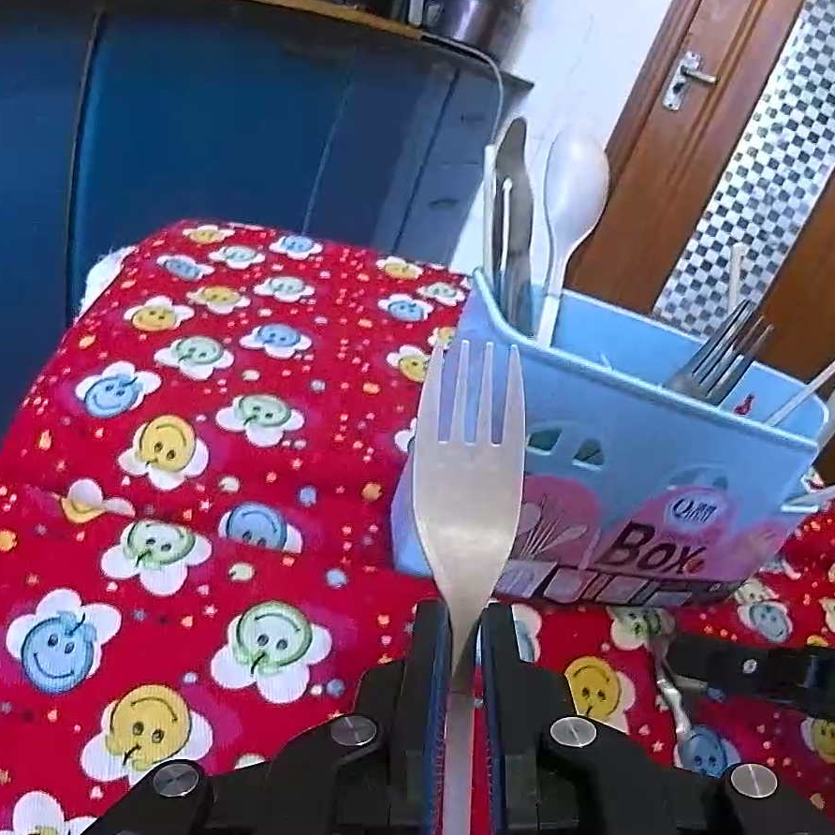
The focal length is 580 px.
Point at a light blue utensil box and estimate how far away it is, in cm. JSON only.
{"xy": [623, 472], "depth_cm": 19.9}
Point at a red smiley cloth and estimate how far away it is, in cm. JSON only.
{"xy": [154, 537], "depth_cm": 19.3}
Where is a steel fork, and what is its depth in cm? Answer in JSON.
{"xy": [469, 472], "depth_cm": 14.9}
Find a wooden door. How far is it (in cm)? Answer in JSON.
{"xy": [809, 107], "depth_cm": 106.8}
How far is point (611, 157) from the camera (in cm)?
134.1
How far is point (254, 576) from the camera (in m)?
0.199
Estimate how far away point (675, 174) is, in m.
1.302
